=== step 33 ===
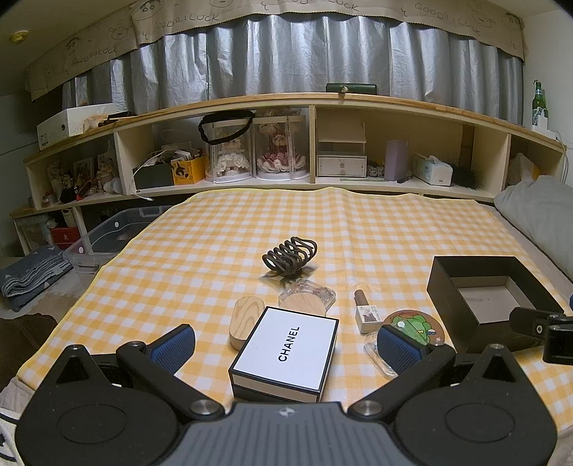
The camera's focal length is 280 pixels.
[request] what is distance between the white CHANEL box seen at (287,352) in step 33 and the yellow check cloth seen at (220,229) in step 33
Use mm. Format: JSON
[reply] {"value_mm": 425}
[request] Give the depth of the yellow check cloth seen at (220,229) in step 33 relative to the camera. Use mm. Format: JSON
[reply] {"value_mm": 645}
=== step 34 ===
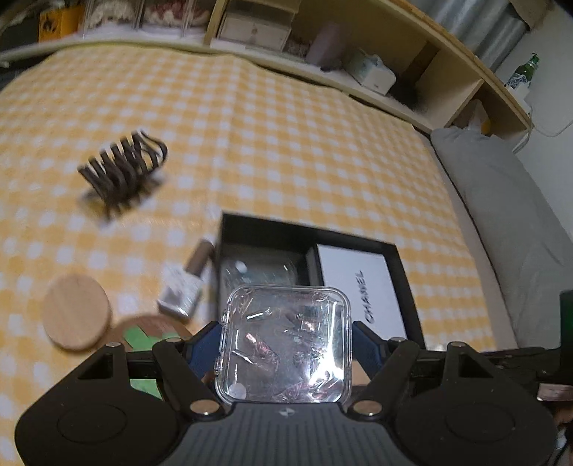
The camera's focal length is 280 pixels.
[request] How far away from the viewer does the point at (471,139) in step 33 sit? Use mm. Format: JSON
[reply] {"value_mm": 937}
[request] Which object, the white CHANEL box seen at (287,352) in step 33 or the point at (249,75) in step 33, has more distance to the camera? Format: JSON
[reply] {"value": "point at (249,75) in step 33"}
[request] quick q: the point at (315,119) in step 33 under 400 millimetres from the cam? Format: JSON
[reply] {"value": false}
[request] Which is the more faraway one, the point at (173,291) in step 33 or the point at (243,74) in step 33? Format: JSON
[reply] {"value": "point at (243,74) in step 33"}
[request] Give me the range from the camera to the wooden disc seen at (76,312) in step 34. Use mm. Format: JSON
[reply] {"value_mm": 177}
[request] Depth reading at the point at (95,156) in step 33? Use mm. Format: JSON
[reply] {"value_mm": 1112}
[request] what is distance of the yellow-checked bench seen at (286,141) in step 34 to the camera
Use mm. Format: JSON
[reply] {"value_mm": 437}
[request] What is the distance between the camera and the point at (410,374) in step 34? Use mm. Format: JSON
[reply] {"value_mm": 73}
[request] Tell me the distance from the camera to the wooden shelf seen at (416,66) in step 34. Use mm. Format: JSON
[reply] {"value_mm": 777}
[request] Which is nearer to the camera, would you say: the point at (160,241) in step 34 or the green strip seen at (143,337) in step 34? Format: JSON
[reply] {"value": "green strip seen at (143,337) in step 34"}
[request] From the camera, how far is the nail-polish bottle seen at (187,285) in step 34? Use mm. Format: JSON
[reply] {"value_mm": 235}
